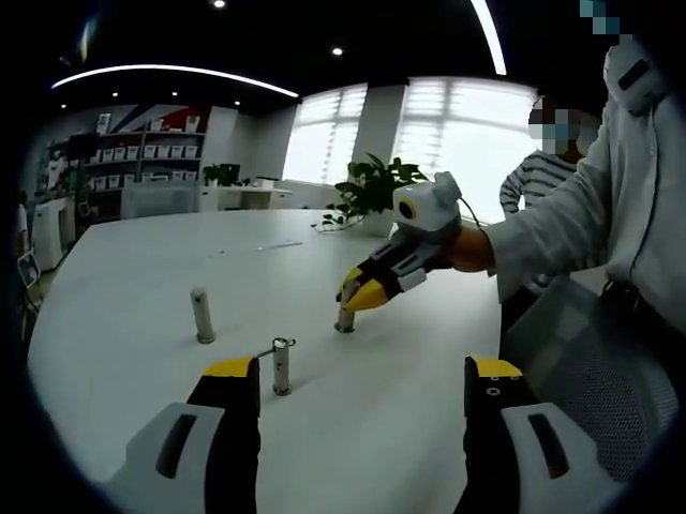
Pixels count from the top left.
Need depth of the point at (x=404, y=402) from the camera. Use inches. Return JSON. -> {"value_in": 7.7}
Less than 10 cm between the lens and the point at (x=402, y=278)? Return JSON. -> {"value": false}
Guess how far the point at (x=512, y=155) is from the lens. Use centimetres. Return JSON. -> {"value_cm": 185.6}
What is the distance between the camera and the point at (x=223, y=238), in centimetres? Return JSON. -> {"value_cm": 58.2}
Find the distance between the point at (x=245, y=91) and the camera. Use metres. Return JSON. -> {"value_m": 3.607}
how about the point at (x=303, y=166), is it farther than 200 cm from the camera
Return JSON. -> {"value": true}
